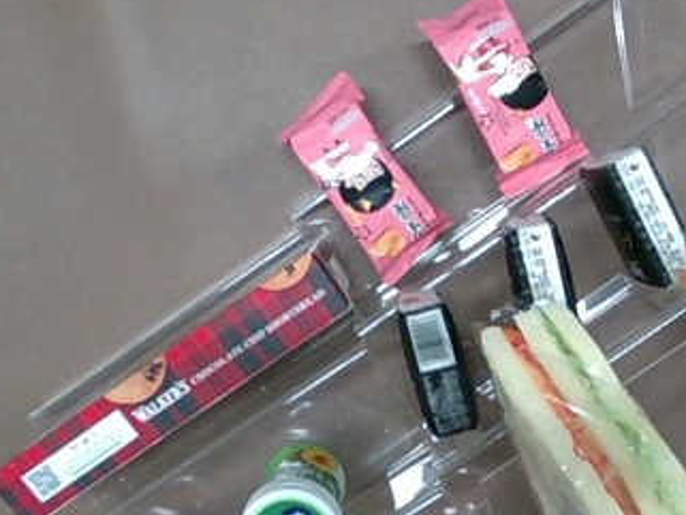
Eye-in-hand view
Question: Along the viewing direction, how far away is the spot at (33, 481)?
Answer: around 488 mm

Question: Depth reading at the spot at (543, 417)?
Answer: around 377 mm

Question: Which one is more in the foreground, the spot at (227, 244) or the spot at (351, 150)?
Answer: the spot at (351, 150)

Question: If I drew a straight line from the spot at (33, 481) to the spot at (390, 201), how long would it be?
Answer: around 270 mm

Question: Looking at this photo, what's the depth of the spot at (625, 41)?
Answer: around 556 mm

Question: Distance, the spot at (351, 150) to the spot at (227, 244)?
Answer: around 127 mm

